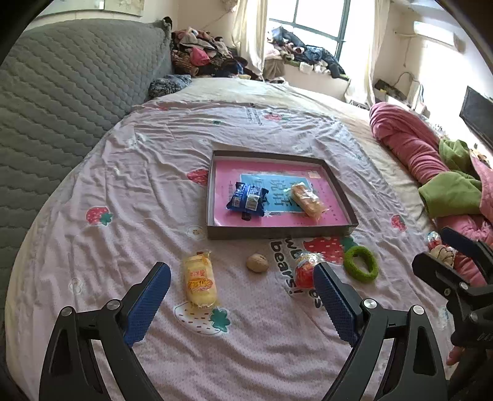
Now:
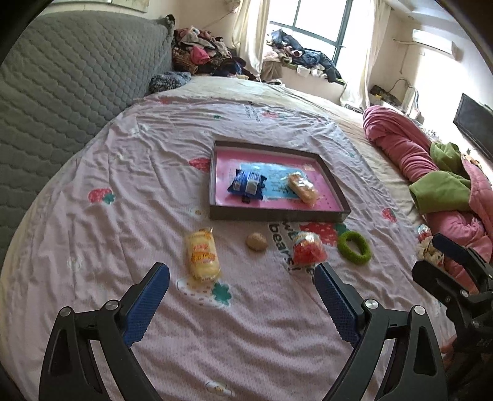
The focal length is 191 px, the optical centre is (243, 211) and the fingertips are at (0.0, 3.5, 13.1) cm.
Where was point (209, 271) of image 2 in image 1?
[207, 299]
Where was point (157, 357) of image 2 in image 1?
[157, 381]
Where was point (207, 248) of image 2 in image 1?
[204, 275]
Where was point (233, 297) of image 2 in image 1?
[232, 323]
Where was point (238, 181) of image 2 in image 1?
[237, 197]
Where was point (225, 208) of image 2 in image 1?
[223, 228]
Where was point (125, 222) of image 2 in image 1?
[122, 245]
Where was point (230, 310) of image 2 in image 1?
[229, 337]
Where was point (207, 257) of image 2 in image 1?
[204, 284]
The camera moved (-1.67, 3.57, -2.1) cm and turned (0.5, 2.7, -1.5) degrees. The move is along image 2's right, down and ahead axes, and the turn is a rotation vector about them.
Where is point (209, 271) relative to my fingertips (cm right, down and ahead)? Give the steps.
In image 1: (207, 299)
Lens distortion: too large to triangulate
Depth ≈ 25.0 cm
Right of the camera ≈ -4.6 cm
Down from the camera ≈ 8.2 cm
From the fingertips = (right, down, depth) - fingertips = (-4.6, 8.2, 25.0) - (0.0, 3.5, 13.1) = (-4.6, 4.7, 11.9) cm
If I closed now, would that point be between the fingertips? no
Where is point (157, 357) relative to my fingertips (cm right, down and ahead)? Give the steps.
In image 1: (157, 381)
Lens distortion: too large to triangulate
Depth ≈ 16.6 cm
Right of the camera ≈ -10.7 cm
Down from the camera ≈ 18.0 cm
From the fingertips = (right, down, depth) - fingertips = (-10.7, 18.0, 16.6) - (0.0, 3.5, 13.1) = (-10.7, 14.5, 3.5) cm
If I closed now, would that point be between the fingertips? no
